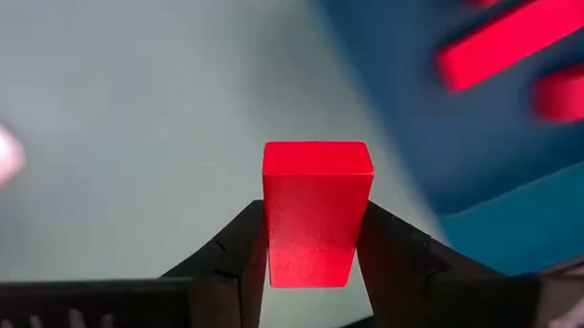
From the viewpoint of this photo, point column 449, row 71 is 8in away.
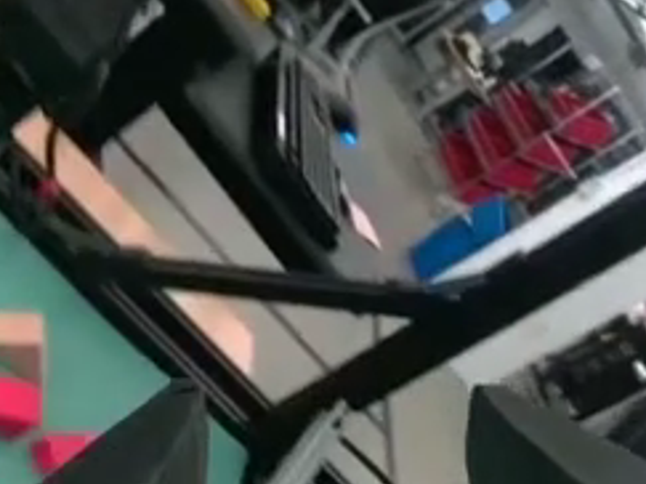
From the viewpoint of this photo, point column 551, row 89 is 198in away.
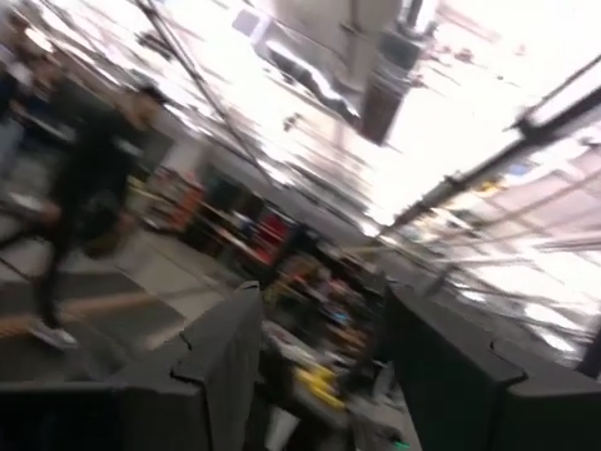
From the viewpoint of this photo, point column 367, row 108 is 145in away.
